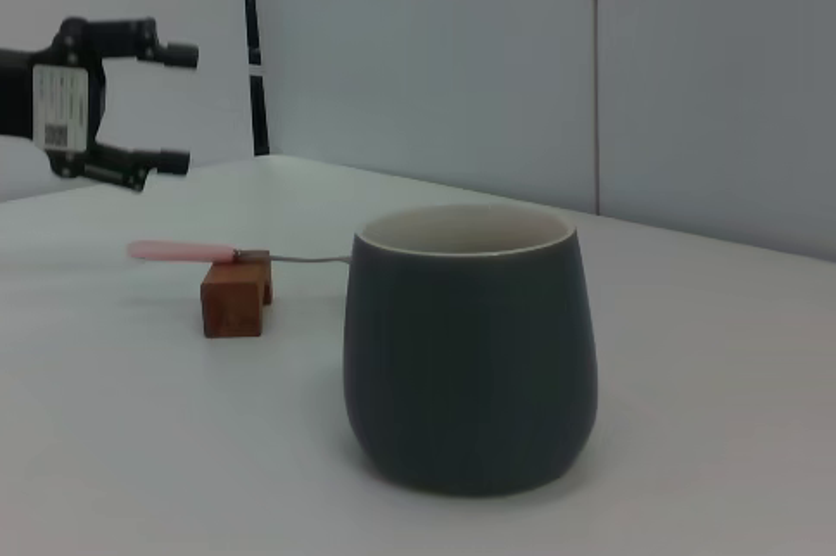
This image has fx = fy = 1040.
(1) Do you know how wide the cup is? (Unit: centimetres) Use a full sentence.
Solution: Side to side, the width of the cup is about 9.3 centimeters.
